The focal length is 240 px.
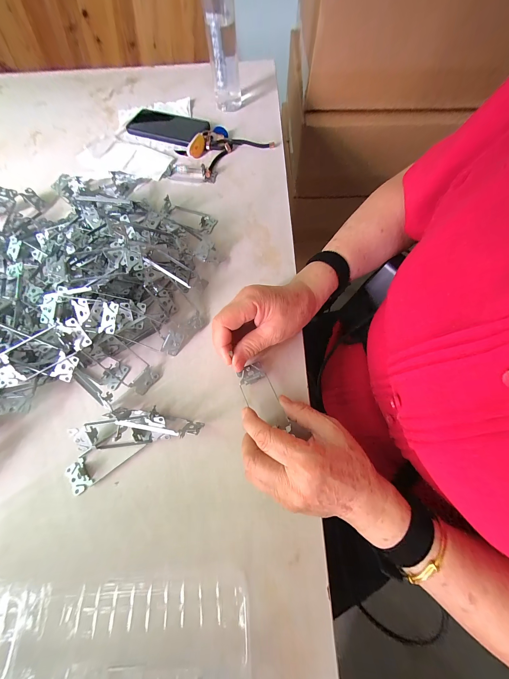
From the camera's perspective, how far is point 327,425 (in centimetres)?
24.1

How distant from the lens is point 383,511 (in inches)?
8.38

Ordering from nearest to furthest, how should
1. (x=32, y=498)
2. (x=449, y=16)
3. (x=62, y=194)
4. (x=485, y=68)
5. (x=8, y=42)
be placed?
(x=32, y=498), (x=62, y=194), (x=449, y=16), (x=485, y=68), (x=8, y=42)

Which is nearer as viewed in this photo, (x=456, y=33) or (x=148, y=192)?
(x=148, y=192)

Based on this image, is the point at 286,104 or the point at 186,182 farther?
the point at 286,104

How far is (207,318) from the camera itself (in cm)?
33.7

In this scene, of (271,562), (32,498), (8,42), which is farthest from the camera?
(8,42)

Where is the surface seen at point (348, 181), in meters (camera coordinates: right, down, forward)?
(0.301, -0.506, 0.759)

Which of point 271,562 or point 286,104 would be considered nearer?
point 271,562

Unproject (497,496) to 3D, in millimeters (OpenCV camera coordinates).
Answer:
(162, 104, 158)

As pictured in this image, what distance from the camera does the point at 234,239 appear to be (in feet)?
1.271

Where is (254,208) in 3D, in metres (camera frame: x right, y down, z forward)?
(0.000, -0.225, 0.408)

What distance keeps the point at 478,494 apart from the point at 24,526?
1.348 ft

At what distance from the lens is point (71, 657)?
18.5 cm

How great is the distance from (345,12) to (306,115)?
7.95 inches

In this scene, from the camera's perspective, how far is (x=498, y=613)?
0.609 feet

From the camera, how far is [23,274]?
298mm

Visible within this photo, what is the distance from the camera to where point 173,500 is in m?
0.254

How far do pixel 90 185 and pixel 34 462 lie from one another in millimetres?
466

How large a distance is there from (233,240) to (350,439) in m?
0.328

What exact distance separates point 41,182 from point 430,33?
85.4 centimetres

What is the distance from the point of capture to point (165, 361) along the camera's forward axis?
0.313 m

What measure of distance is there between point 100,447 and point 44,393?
107 mm
